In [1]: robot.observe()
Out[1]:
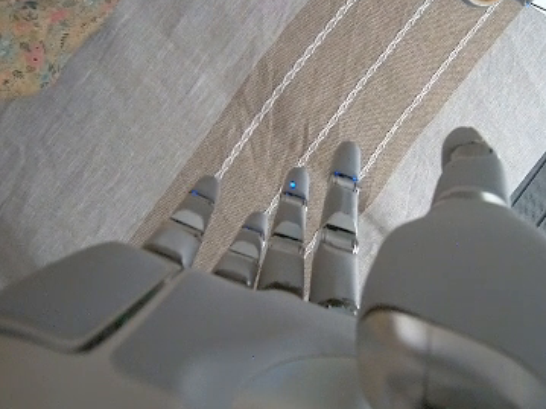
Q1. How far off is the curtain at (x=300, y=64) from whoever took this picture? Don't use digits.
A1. Twenty-four inches

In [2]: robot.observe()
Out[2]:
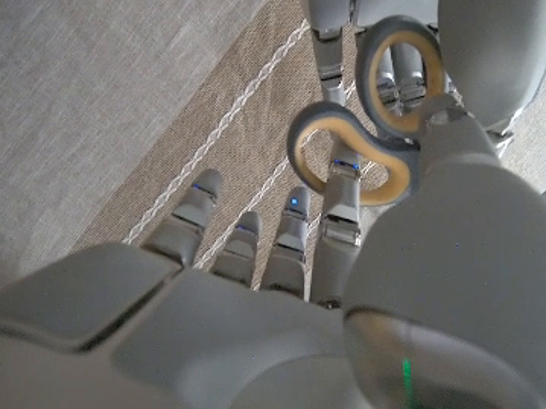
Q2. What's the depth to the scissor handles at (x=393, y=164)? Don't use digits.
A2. Six inches

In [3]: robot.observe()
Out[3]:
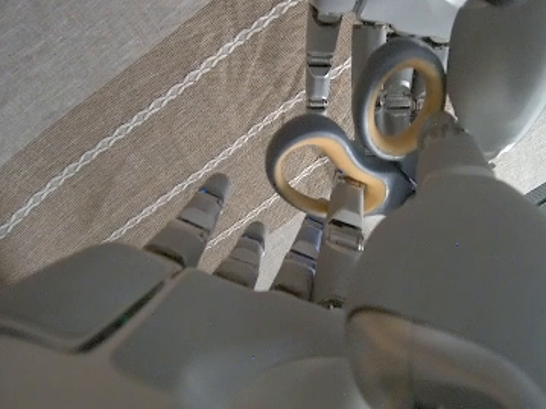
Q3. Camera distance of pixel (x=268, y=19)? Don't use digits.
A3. Nineteen inches

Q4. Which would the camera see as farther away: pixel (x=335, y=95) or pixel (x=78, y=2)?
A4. Pixel (x=335, y=95)

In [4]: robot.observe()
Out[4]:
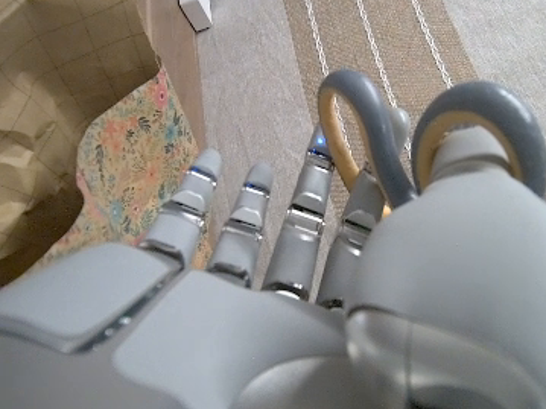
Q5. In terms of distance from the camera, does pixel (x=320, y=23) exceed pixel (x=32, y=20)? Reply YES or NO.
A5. YES

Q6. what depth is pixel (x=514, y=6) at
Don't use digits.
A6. Twenty-three inches

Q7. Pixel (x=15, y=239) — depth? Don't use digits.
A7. Nine inches

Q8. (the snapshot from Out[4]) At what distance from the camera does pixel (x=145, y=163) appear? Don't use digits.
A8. Eleven inches

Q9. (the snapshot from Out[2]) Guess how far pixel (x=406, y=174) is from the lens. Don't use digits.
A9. Six inches

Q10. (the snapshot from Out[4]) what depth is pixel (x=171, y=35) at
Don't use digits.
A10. Twenty-nine inches

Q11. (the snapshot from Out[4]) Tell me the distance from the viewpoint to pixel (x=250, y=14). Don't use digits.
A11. Thirty-two inches

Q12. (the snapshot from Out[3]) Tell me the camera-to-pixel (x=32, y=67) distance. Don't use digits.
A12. Nineteen inches

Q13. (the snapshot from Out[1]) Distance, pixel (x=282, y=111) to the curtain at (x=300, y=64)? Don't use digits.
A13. Three inches

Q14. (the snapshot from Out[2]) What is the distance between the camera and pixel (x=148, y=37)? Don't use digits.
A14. Nineteen inches

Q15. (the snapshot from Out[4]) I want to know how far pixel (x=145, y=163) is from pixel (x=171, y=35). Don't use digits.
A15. Twenty-one inches

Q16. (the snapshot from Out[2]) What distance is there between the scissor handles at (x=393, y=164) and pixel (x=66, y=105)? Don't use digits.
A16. Nineteen inches

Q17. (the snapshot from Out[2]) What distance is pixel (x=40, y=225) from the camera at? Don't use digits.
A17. Twenty-two inches

